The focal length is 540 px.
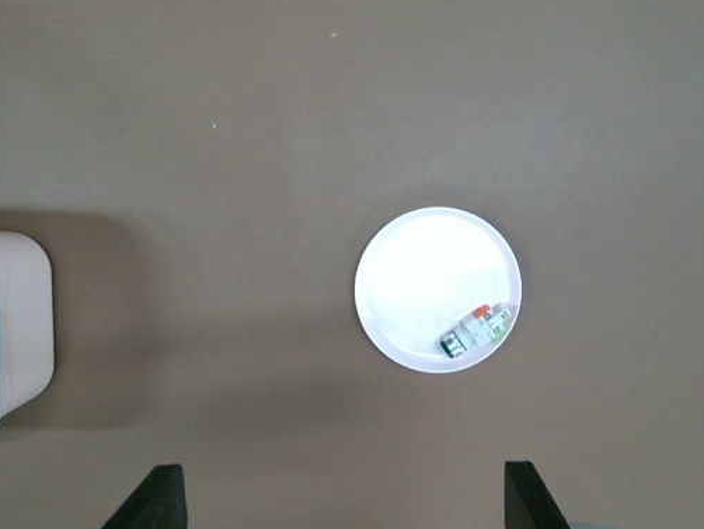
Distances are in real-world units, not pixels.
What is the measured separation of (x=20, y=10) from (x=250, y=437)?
553mm

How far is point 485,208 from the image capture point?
60.4cm

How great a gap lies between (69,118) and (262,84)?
0.23 metres

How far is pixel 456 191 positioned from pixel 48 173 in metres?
0.47

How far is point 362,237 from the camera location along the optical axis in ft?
2.03

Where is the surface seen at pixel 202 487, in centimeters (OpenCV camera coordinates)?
(-17.8, 26.7, 65.2)

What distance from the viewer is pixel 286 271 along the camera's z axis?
628mm

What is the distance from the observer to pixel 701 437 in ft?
1.96

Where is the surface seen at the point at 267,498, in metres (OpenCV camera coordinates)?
(-0.101, 0.280, 0.646)

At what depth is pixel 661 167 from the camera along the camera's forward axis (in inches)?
23.02

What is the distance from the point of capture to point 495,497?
62.2cm

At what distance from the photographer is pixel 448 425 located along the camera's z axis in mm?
622

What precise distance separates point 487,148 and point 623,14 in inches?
8.08

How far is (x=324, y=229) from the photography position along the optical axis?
0.62m

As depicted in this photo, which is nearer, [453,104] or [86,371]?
[453,104]

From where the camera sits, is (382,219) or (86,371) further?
(86,371)

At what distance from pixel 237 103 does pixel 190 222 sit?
146 millimetres

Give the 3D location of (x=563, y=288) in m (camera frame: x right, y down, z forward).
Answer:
(0.239, 0.027, 0.602)

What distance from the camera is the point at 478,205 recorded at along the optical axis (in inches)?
23.81

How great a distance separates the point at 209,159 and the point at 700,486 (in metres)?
0.68
